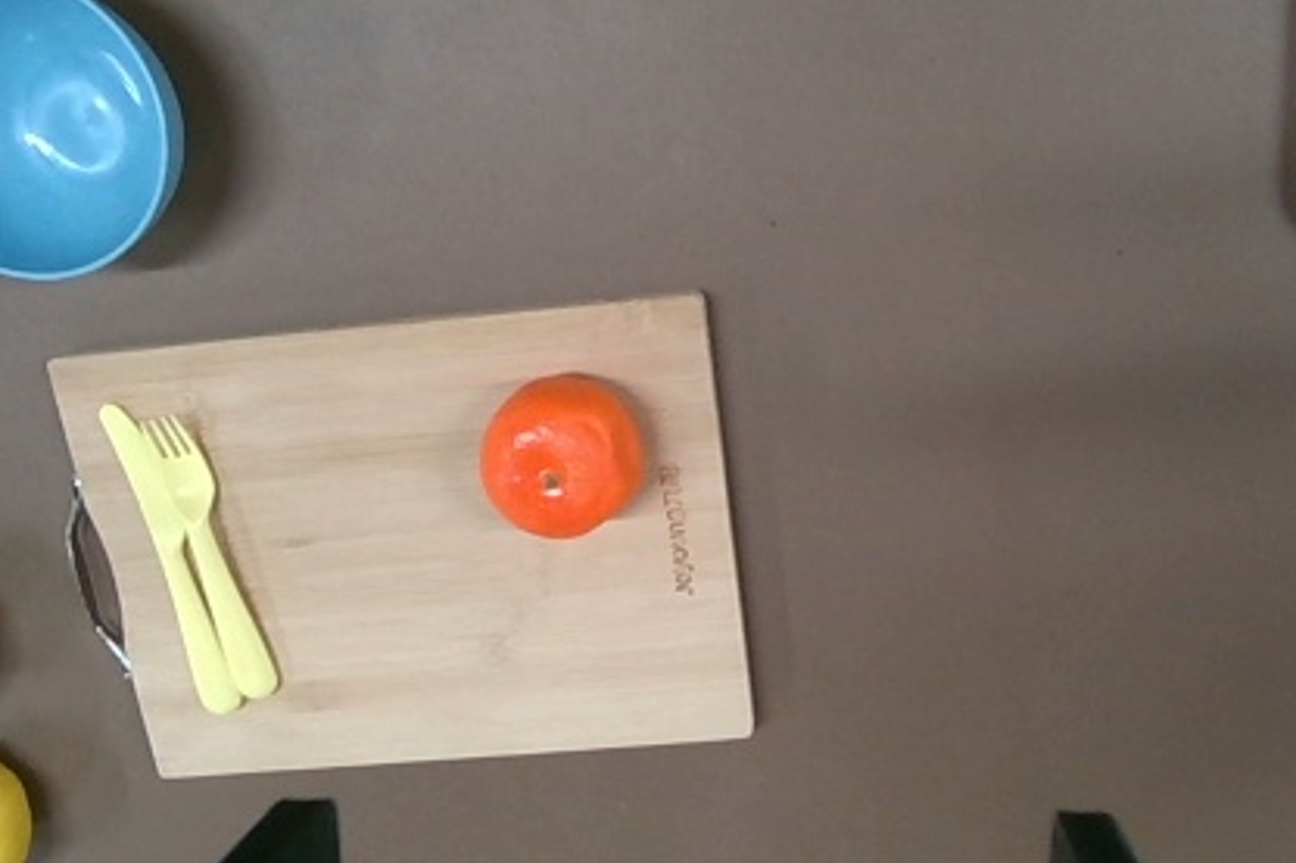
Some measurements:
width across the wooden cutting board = 32.3 centimetres
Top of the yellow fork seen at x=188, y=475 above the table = 1.9 centimetres
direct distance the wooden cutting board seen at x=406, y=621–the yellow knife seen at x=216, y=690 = 11.0 centimetres
